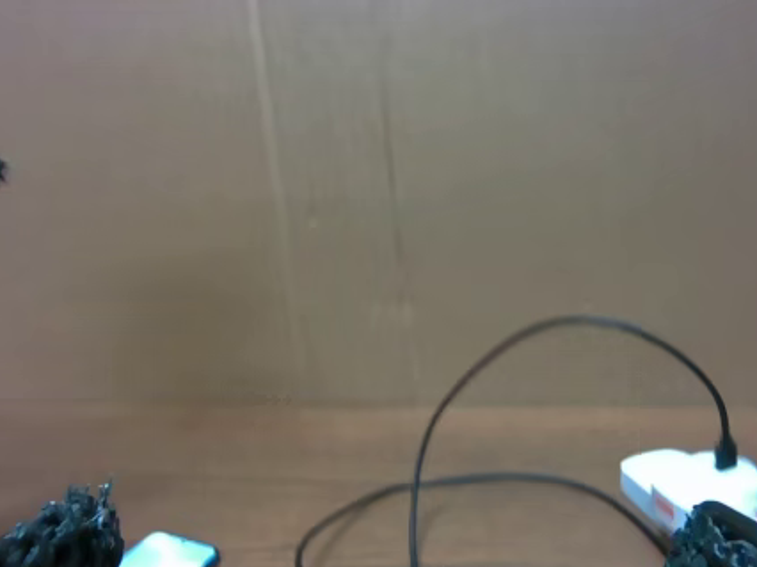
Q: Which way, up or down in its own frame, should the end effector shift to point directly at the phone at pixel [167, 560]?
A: Move the gripper down.
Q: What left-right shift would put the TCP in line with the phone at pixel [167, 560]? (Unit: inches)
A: Best guess: 7.3 inches to the left.
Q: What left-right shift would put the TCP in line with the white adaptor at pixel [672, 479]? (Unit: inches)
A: Best guess: 7.0 inches to the right.
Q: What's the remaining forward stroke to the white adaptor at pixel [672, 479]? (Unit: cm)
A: Estimated 23.9 centimetres.
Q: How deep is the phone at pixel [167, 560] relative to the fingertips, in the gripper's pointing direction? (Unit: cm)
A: Around 24.7 centimetres to go.
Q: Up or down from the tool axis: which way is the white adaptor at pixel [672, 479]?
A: Move down.
